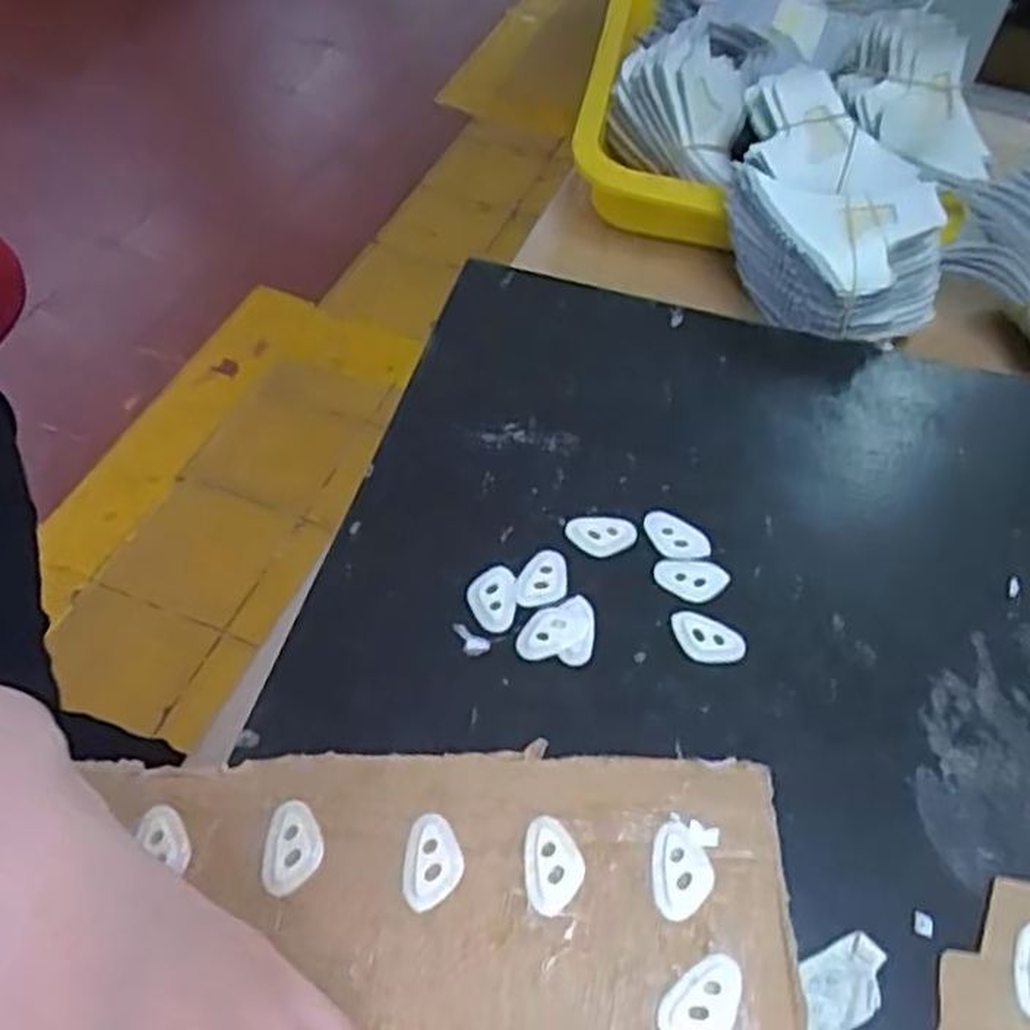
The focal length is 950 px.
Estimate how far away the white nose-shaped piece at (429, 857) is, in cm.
27.4
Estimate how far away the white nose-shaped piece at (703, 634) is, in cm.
33.5
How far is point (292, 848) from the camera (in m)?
0.275
